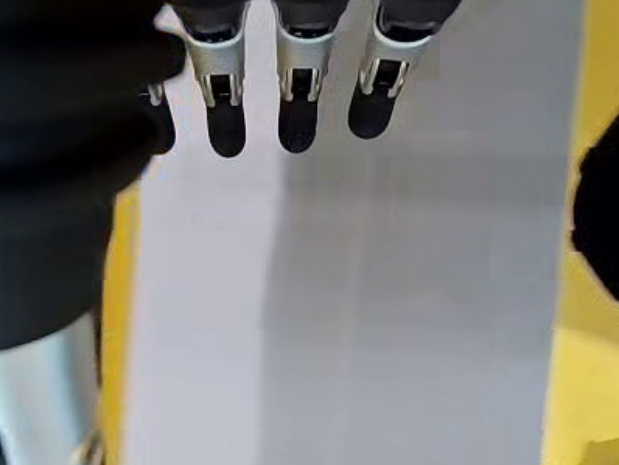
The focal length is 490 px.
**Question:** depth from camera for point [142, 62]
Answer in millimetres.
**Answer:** 56 mm

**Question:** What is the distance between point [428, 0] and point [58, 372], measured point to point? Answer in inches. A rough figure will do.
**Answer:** 3 in

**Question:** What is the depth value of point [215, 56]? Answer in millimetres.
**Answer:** 141 mm

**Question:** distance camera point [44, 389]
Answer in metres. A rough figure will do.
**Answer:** 0.07 m

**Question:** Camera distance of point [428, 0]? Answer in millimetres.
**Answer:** 88 mm

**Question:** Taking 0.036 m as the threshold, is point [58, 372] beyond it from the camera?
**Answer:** Yes

